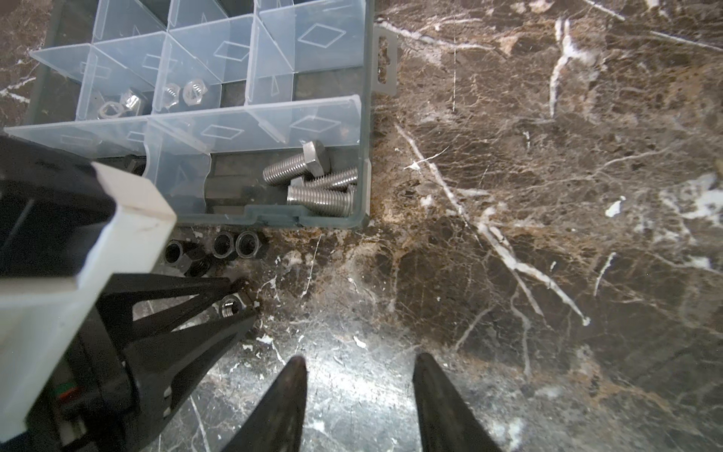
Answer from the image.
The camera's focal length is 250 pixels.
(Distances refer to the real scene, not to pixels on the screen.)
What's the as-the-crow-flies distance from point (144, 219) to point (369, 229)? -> 12.9 cm
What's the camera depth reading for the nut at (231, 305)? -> 20.1 cm
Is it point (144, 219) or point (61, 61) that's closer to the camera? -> Point (144, 219)
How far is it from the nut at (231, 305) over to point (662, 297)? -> 28.2 cm
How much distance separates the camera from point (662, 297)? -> 14.6 cm
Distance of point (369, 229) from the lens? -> 18.8 cm
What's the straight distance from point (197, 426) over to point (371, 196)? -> 21.0 cm
